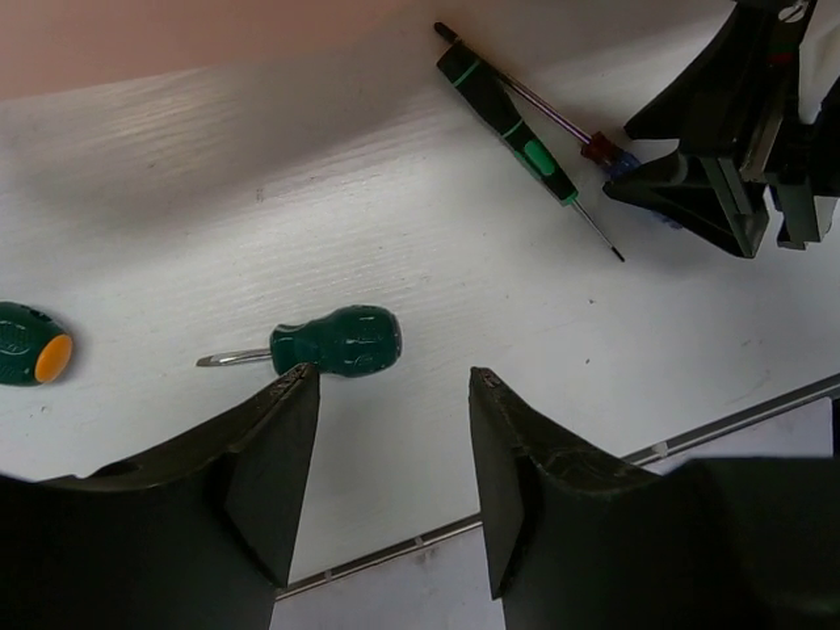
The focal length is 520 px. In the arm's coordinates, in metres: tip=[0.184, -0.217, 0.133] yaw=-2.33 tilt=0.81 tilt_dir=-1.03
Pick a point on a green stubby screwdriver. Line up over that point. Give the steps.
Green stubby screwdriver: at (335, 344)
Going straight down, the gripper lands at: (346, 333)
Offset right in the picture ≈ -0.005 m
Offset up in the picture ≈ -0.005 m
Picture right, in the arm's axes = (cos(yaw), sin(yaw)) = (cos(-2.33), sin(-2.33)) = (-0.688, -0.725)
Picture up, in the arm's axes = (-sin(yaw), cos(yaw)) = (0.725, -0.688)
Move = offset right * picture right + offset up * picture up = -0.005 * (-0.688, -0.725) + (-0.005) * (0.725, -0.688) = (0.000, 0.007) m
New position = tip + move = (0.184, -0.217) + (0.000, 0.007) = (0.184, -0.210) m
Length of the move = sqrt(0.000^2 + 0.007^2) = 0.007 m
Lined up before moving (within 0.02 m)? 0.007 < 0.02, so yes
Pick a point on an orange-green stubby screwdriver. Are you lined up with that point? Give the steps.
Orange-green stubby screwdriver: at (29, 344)
Going straight down, the gripper lands at: (346, 333)
Offset right in the picture ≈ -0.130 m
Offset up in the picture ≈ -0.001 m
Picture right, in the arm's axes = (cos(yaw), sin(yaw)) = (cos(-2.33), sin(-2.33)) = (-0.688, -0.725)
Picture up, in the arm's axes = (-sin(yaw), cos(yaw)) = (0.725, -0.688)
Move = offset right * picture right + offset up * picture up = -0.130 * (-0.688, -0.725) + (-0.001) * (0.725, -0.688) = (0.089, 0.095) m
New position = tip + move = (0.184, -0.217) + (0.089, 0.095) = (0.273, -0.122) m
Length of the move = sqrt(0.089^2 + 0.095^2) = 0.130 m
Lined up (within 0.02 m)? 0.130 >= 0.02, so no
